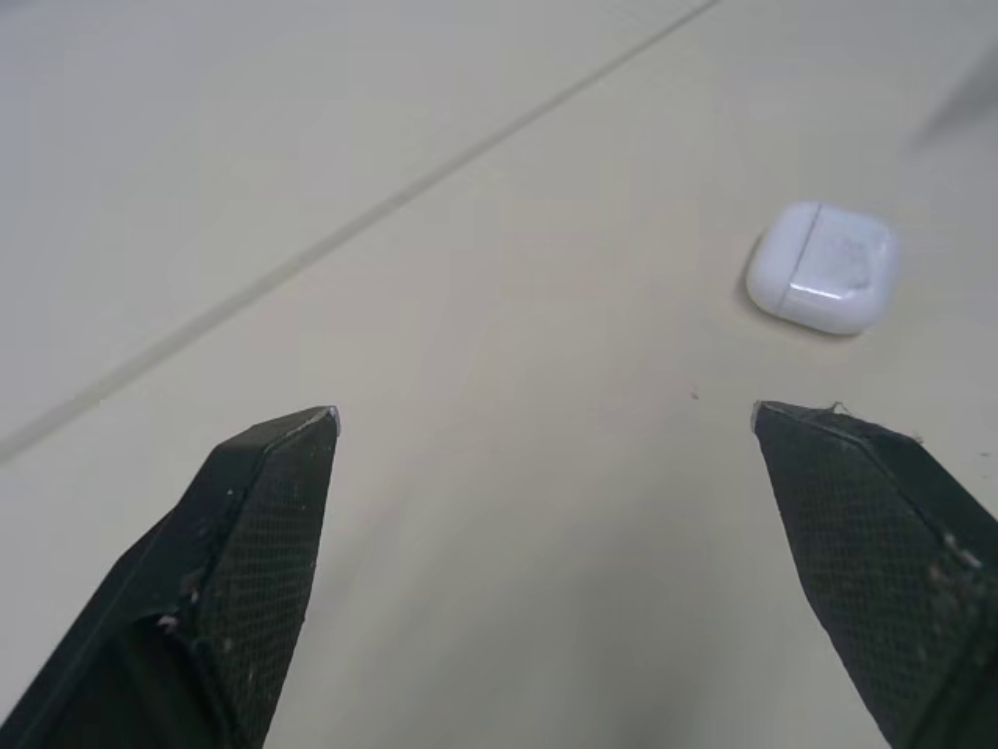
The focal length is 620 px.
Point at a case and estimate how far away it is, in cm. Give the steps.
Location: (821, 267)
Edges: (757, 247), (891, 287)
Apparent size = sqrt((891 - 757)**2 + (287 - 247)**2) = 140 px
Physical size ~ 4.5 cm
Distance = focal length * physical size / apparent size = 620 * 4.5 / 140 = 19.9 cm
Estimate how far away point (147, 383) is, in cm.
23.5
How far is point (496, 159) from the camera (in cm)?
29.5
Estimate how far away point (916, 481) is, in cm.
6.7
